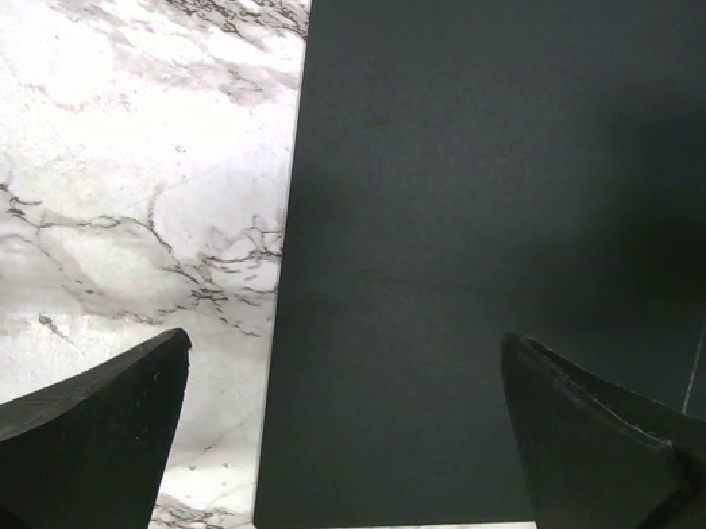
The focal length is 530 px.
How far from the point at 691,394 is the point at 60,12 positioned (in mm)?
355

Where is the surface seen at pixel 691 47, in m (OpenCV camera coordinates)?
(0.165, -0.106, 0.254)

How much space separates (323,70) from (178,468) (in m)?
0.184

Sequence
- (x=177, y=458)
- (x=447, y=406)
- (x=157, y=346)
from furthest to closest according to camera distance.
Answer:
(x=447, y=406) > (x=177, y=458) > (x=157, y=346)

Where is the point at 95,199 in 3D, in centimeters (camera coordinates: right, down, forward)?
(-10.1, -2.6, 20.9)

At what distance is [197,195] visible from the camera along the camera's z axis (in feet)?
0.713

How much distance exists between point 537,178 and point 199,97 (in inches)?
6.09

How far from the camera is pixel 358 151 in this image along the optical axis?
0.229m

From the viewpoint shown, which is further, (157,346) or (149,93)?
(149,93)

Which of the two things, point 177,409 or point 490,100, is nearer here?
point 177,409

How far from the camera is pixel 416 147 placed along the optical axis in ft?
0.767

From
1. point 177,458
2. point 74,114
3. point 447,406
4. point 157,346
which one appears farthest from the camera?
point 447,406

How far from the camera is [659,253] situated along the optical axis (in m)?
0.270

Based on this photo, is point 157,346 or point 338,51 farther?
point 338,51

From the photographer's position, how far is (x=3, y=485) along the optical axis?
0.074 m

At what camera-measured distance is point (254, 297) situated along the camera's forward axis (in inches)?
9.04

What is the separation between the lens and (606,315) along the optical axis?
0.269 m

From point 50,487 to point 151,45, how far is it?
0.562ft

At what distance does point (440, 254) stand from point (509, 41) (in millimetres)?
99

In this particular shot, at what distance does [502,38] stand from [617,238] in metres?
0.114

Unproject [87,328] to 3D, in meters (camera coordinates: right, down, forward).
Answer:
(-0.108, 0.026, 0.217)

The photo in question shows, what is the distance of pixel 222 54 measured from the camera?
0.210 metres

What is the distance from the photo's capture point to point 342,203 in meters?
0.231
